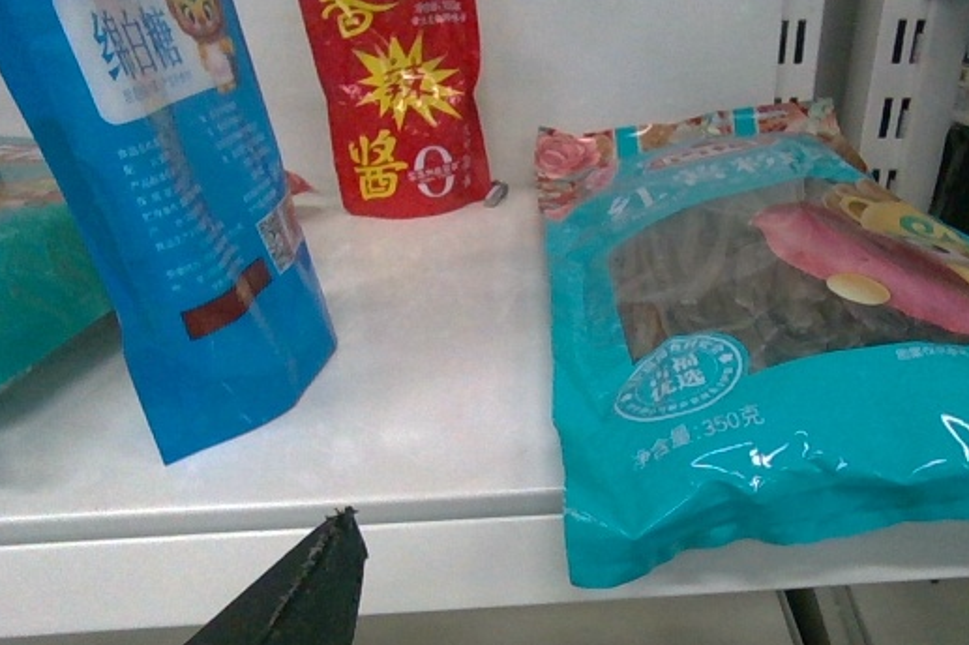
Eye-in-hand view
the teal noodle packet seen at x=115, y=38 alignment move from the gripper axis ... left 13.7 centimeters; up 4.7 centimeters
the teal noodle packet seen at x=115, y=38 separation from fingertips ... 20.5 centimeters
